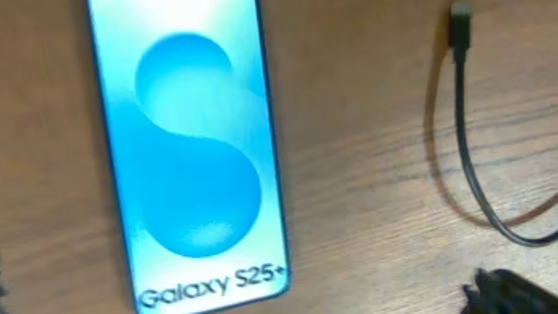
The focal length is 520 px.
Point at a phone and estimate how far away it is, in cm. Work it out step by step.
Location: (174, 18)
Opposite edges: (111, 152), (274, 131)
Apparent size = sqrt((274 - 111)^2 + (152 - 131)^2) = 164 px
True size: about 7.4 cm
Distance = focal length * true size / apparent size = 520 * 7.4 / 164 = 23.5 cm
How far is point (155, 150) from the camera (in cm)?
22.9
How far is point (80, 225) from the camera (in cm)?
23.1
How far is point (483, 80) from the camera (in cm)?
27.8
